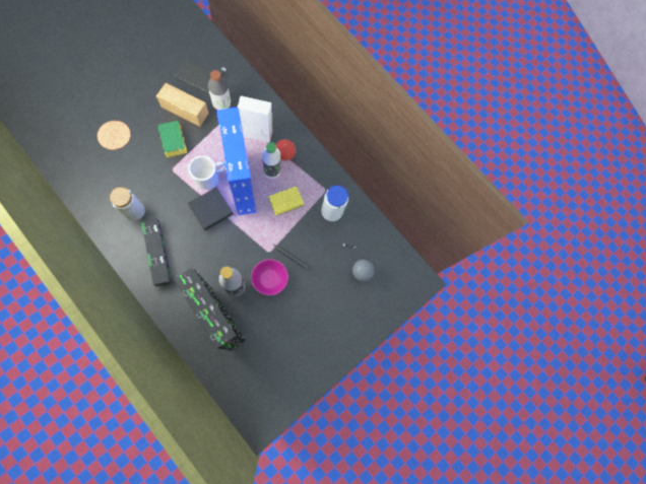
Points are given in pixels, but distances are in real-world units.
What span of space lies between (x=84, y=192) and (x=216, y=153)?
0.424 meters

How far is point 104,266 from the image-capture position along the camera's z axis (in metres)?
1.246

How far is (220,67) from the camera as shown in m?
1.556

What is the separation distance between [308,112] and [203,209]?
95.2 centimetres

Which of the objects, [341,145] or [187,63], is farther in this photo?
[341,145]

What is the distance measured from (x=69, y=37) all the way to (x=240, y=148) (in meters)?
0.871

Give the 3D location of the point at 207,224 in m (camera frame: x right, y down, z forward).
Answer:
(-0.355, -0.053, 1.381)

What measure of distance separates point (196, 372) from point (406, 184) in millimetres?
1063

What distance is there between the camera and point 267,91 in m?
1.548

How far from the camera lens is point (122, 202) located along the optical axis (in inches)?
49.75

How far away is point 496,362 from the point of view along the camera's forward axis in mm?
2214

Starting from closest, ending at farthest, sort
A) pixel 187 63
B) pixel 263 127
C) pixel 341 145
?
1. pixel 263 127
2. pixel 187 63
3. pixel 341 145

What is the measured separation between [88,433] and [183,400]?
4.357 feet

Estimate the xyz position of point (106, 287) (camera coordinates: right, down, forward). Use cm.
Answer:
(-52.5, 11.0, 108.4)

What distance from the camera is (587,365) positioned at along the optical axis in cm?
225.2

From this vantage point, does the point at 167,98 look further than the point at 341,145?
No

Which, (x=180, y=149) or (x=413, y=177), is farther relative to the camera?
(x=413, y=177)

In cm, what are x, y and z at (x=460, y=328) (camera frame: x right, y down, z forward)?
(69.0, 43.2, 224.2)

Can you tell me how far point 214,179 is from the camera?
4.602 ft

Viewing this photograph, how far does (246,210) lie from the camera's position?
1.392 m

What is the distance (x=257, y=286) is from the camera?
1.353 metres

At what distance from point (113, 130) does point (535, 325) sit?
6.901ft

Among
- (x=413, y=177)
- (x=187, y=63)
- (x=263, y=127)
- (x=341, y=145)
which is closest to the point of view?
(x=263, y=127)
